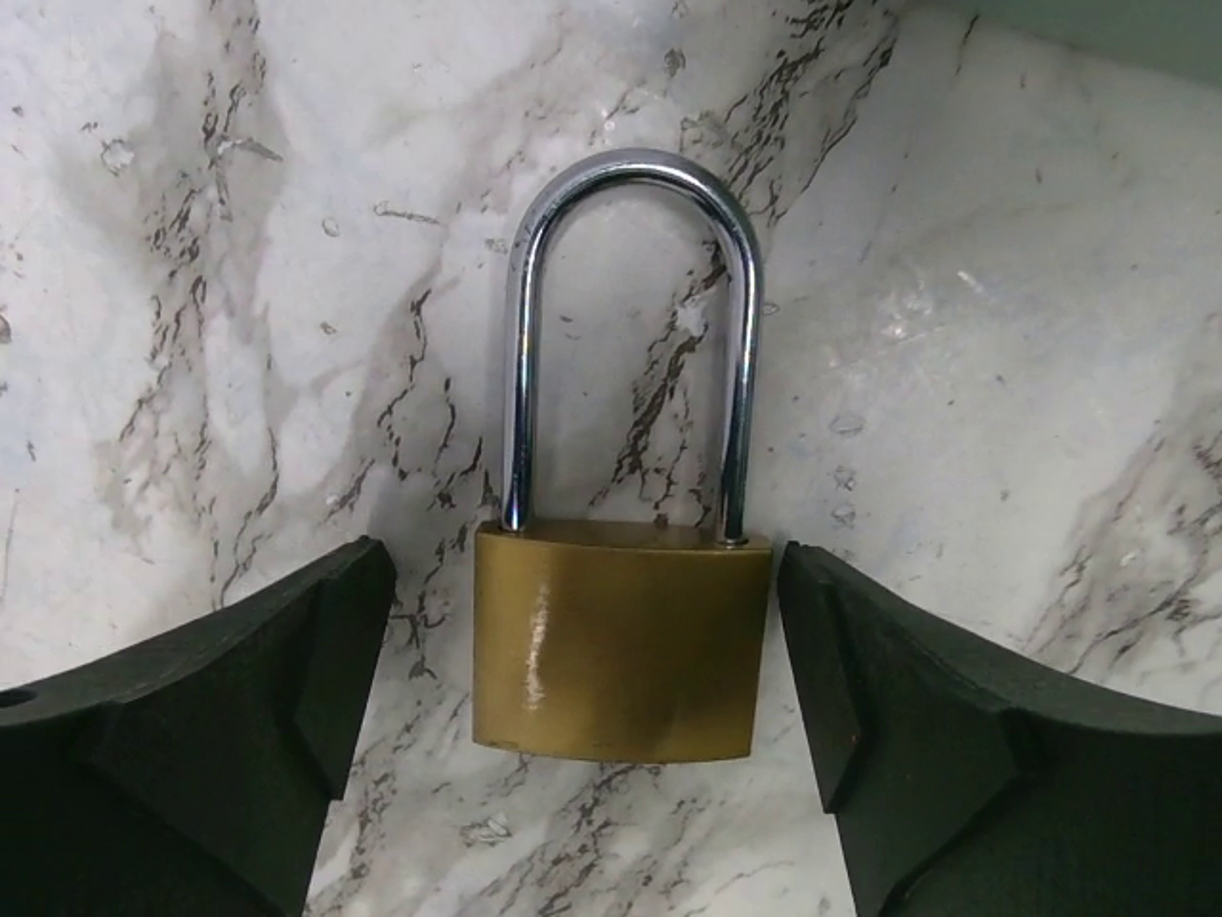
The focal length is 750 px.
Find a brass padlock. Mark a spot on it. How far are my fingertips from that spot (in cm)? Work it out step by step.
Where the fingertips would meet: pixel (583, 563), depth ≈ 14.9 cm
Brass padlock: pixel (617, 629), depth ≈ 13.9 cm
Ahead = object depth - fingertip depth = 13.9 - 14.9 = -1.0 cm
Right of the fingertips ≈ 0.7 cm
Down from the fingertips ≈ 1.1 cm
Distance = √(ahead² + right² + down²) = √((-1.0)² + 0.7² + 1.1²) = 1.6 cm
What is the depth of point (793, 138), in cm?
13.6
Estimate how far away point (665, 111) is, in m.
0.135
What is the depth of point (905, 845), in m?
0.091
